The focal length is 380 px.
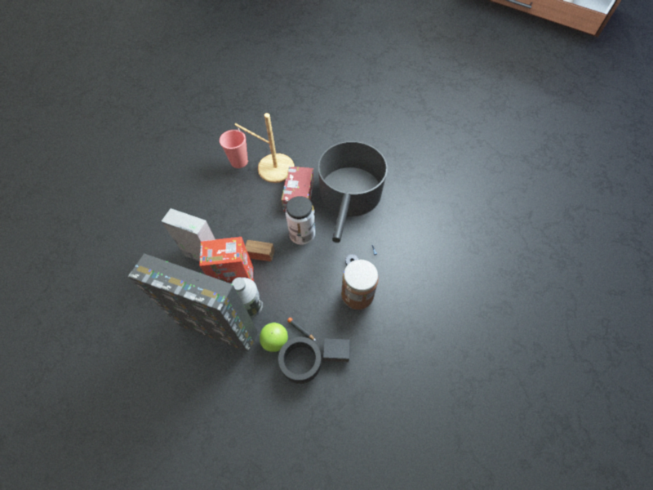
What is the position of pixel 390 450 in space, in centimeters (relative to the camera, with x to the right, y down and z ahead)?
(14.1, 45.3, 84.6)

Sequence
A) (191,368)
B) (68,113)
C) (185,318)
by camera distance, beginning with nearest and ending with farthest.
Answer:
(185,318)
(191,368)
(68,113)

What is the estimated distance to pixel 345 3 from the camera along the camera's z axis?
5.739 ft

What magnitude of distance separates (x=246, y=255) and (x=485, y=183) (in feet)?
2.560

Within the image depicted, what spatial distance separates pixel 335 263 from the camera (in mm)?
1080

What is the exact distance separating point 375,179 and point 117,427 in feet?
3.135

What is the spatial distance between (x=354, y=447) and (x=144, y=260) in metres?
0.599

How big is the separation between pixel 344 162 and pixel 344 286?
1.546 ft

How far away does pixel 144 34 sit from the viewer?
1.636 m

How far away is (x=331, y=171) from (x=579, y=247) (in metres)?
0.762

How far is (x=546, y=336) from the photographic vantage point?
0.973m

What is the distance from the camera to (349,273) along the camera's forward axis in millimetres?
924

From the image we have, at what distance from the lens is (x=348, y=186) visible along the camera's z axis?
3.977 ft

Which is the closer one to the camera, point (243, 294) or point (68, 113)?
point (243, 294)

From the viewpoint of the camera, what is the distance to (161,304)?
2.769 ft

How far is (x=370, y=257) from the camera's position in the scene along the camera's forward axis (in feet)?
3.571

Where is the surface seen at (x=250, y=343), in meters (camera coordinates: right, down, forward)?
(-0.188, 0.242, 0.945)

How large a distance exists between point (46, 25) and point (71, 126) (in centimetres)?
70.1

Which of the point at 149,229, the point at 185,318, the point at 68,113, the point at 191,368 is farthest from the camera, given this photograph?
the point at 68,113

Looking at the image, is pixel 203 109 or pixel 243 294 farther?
pixel 203 109

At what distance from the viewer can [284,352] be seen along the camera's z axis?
2.977ft

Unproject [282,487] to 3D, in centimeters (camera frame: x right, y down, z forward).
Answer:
(-9.4, 51.3, 81.2)
